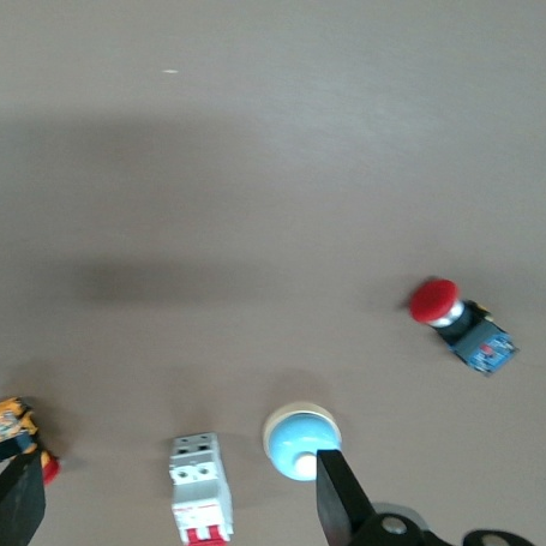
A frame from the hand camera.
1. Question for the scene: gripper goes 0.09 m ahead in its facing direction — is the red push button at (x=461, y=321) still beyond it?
yep
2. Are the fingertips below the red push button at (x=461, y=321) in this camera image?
Yep.
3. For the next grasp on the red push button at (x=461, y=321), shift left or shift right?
Going by the photo, right.
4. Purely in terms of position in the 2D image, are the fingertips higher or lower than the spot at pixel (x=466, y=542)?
In the 2D image, the fingertips appear higher than the spot at pixel (x=466, y=542).
